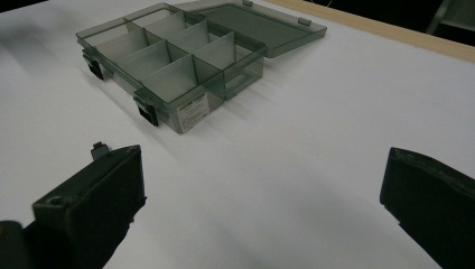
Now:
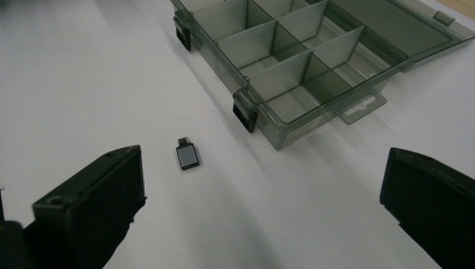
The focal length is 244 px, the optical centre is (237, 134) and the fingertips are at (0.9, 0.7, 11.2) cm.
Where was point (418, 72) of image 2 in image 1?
[289, 58]
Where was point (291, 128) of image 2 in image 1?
[177, 107]
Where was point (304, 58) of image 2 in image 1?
[189, 61]
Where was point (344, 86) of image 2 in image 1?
[217, 71]
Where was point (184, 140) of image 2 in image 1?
[99, 144]
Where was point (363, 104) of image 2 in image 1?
[237, 82]
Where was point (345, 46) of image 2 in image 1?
[226, 49]
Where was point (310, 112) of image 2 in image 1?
[190, 92]
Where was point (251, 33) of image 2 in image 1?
[146, 52]
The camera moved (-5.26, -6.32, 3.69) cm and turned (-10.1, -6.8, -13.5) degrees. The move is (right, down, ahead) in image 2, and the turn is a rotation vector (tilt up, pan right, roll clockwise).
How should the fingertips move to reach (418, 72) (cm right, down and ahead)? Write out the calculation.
Match in image 1: (289, 58)
Lens distortion: small
Without the rotation = (289, 58) rotated by (10.1, 6.8, 13.5) degrees = (349, 24)
Parallax in x = 349 - 418 = -69 px
Pixels from centre = 349 - 237 = 112 px
Depth = (focal length * move right - pixels from centre * move ahead) / parallax = (244 * (-5.26) - 112 * 3.69) / (-69) = (-1283.44 - 413.28) / (-69) = -1696.72 / (-69) = 24.6 cm
Right of the camera ~ 18.5 cm
Down from the camera ~ -6.3 cm
Offset = (right, down, depth) - fingertips = (18.5, -6.3, 24.6) - (0.9, 0.7, 11.2) = (17.6, -7.0, 13.4) cm
Is that point where the fingertips would close? no
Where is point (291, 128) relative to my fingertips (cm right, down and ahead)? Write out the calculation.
Match in image 1: (177, 107)
Lens distortion: small
Without the rotation = (177, 107) rotated by (10.1, 6.8, 13.5) degrees = (218, 53)
Parallax in y = 53 - 128 = -75 px
Pixels from centre = 53 - 134 = -81 px
Depth = (focal length * move down - pixels from centre * move ahead) / parallax = (244 * (-6.32) - (-81) * 3.69) / (-75) = (-1542.08 - (-298.89)) / (-75) = -1243.19 / (-75) = 16.6 cm
Right of the camera = (x - centre x) * depth / focal length = (291 - 237) * 16.6 / 244 = 3.7 cm
Down from the camera = (y - centre y) * depth / focal length = (128 - 134) * 16.6 / 244 = -0.4 cm
Offset = (right, down, depth) - fingertips = (3.7, -0.4, 16.6) - (0.9, 0.7, 11.2) = (2.8, -1.1, 5.4) cm
Is that point where the fingertips would close? no
